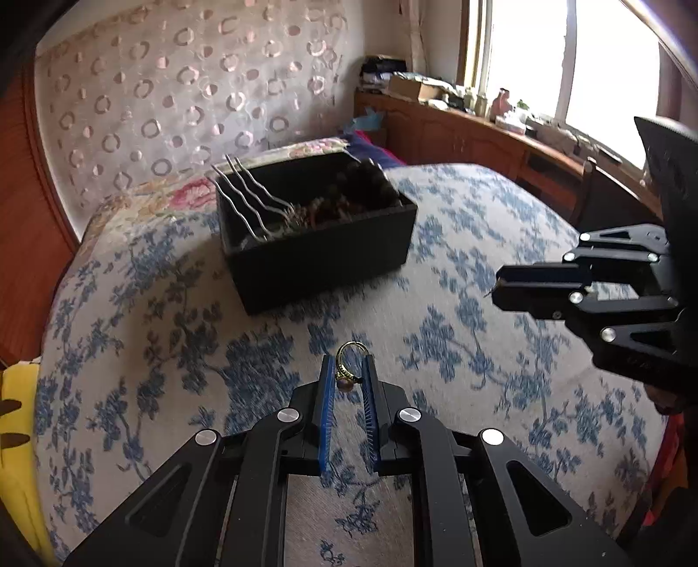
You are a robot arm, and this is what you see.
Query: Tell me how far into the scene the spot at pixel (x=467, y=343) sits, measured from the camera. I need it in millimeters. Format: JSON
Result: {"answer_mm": 166}
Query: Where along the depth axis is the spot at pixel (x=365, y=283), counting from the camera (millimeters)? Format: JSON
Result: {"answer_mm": 199}
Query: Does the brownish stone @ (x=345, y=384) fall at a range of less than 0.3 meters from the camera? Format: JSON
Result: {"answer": true}
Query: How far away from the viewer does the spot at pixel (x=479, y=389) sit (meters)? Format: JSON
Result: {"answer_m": 0.144}
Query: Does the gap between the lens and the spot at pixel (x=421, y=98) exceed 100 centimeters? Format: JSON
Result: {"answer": true}
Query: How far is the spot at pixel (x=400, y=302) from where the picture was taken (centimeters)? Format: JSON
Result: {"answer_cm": 18.8}
